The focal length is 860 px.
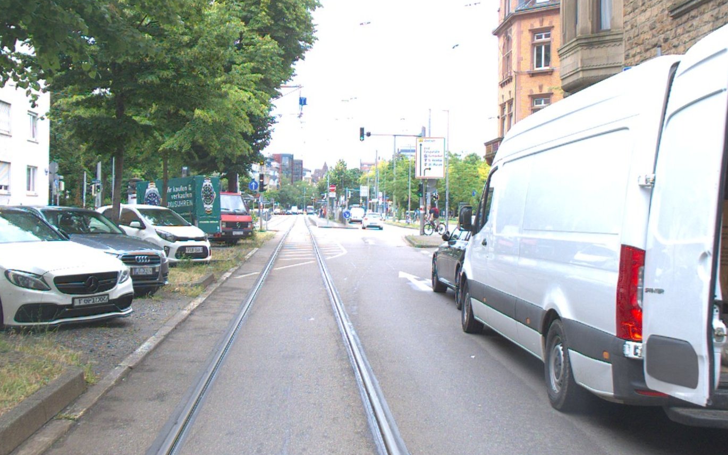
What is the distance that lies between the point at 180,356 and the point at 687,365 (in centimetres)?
539

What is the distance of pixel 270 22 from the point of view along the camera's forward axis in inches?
1221

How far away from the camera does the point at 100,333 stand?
985 centimetres

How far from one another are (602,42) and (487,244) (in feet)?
34.6

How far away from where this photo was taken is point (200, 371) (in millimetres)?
8237

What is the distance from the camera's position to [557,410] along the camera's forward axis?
22.6 feet

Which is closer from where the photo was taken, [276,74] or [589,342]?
[589,342]

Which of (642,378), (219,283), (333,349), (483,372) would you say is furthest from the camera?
(219,283)

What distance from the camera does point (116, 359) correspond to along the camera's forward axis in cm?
836

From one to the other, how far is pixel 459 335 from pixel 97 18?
5.61 meters

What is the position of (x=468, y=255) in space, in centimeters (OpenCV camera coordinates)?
(136, 34, 1122)

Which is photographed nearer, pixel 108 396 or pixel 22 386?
pixel 22 386

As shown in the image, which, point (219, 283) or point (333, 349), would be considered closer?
point (333, 349)

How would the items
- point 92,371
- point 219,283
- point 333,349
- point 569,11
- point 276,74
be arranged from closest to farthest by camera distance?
point 92,371 < point 333,349 < point 219,283 < point 569,11 < point 276,74

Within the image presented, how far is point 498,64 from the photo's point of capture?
57208 mm

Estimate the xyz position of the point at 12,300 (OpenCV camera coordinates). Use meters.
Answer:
(-3.99, 0.79, 9.60)

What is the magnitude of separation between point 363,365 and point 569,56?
13829 millimetres

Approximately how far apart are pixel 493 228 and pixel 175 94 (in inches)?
394

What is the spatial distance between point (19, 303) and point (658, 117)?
7206mm

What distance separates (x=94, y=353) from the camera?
8582mm

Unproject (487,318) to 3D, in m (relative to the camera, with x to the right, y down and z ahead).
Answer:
(1.45, 1.01, 10.17)

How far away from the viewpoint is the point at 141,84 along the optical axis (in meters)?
16.6

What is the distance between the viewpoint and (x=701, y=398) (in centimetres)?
474
